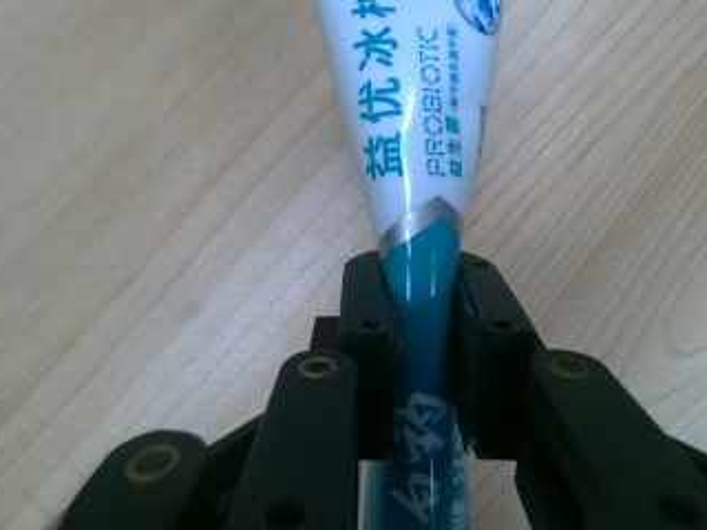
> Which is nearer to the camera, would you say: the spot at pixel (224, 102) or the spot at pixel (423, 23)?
the spot at pixel (423, 23)
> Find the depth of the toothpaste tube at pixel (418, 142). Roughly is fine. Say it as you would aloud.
eight centimetres
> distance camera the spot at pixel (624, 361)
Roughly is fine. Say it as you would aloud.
fourteen centimetres
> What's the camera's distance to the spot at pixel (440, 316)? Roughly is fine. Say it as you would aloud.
nine centimetres
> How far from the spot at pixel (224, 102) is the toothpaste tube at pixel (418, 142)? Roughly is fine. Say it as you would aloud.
nine centimetres
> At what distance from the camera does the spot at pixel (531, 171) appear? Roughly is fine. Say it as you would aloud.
fourteen centimetres
